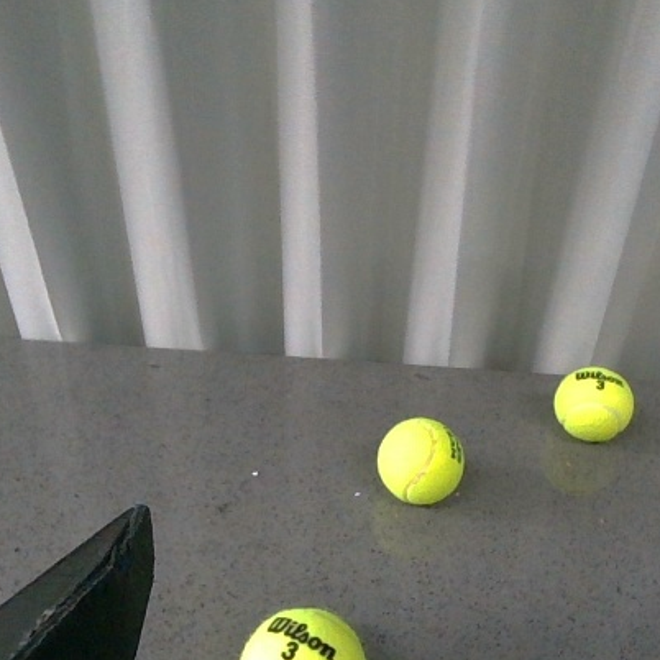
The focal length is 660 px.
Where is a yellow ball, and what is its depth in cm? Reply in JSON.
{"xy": [595, 396], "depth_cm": 57.8}
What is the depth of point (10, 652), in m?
0.068
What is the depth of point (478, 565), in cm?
46.4
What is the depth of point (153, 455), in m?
0.558
